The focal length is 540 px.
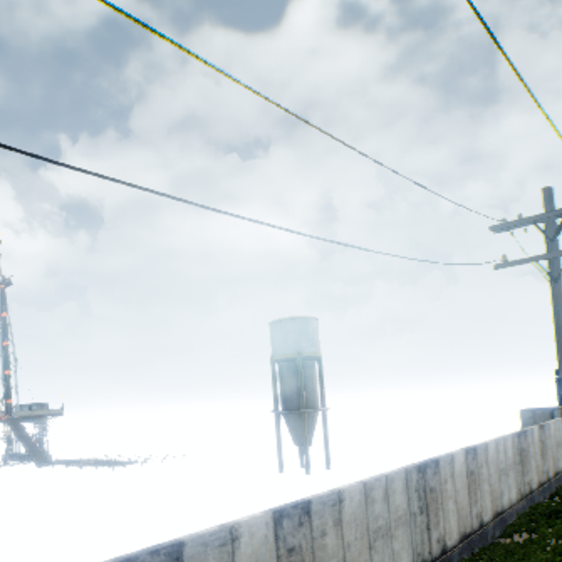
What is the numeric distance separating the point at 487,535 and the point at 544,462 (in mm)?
10270

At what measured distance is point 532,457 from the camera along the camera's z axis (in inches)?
1007

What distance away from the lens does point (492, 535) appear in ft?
63.2

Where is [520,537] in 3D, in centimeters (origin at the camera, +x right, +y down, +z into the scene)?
(907, 990, 1976)

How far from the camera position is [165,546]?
7.46 m

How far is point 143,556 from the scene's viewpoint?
7104 millimetres

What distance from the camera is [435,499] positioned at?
15784 millimetres

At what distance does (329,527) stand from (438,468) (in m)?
6.57

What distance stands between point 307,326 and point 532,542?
27.3m

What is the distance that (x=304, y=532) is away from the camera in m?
10.3

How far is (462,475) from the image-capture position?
17.9 metres

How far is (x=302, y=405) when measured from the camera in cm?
4244

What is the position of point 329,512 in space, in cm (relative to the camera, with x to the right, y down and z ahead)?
(106, 515, 1116)

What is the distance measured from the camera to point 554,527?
64.9ft

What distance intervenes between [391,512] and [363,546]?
67.6 inches

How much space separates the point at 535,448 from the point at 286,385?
2128cm

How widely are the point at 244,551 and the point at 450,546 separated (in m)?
10.1

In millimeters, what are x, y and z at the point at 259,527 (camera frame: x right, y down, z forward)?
(-408, 4604, 9238)
